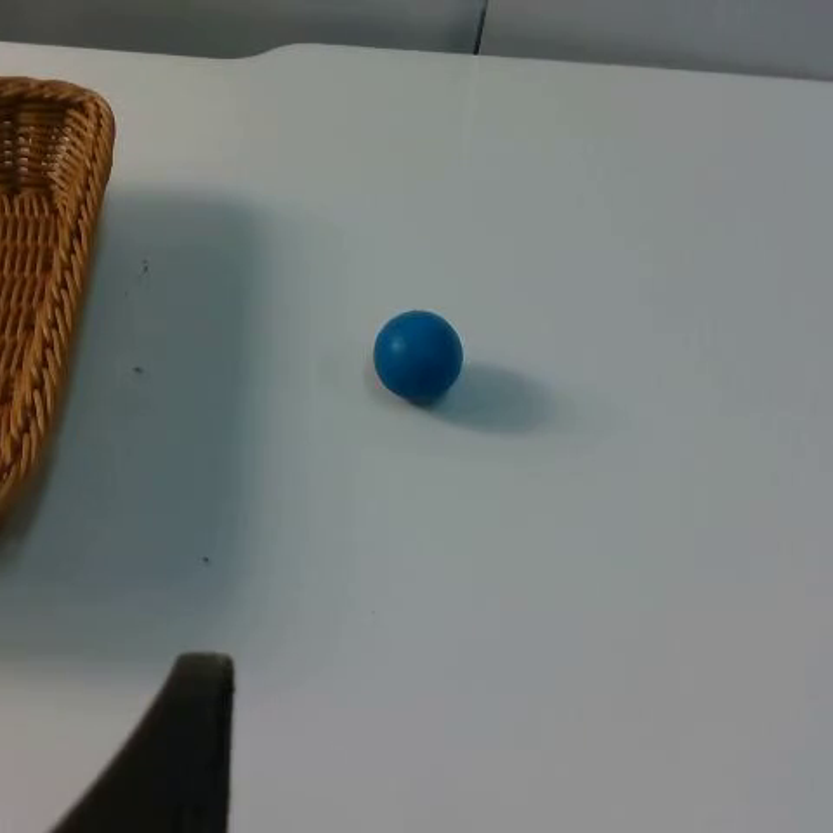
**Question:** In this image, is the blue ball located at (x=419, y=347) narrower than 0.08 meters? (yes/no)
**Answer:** Yes.

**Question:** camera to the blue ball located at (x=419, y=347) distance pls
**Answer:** Approximately 0.490 meters.

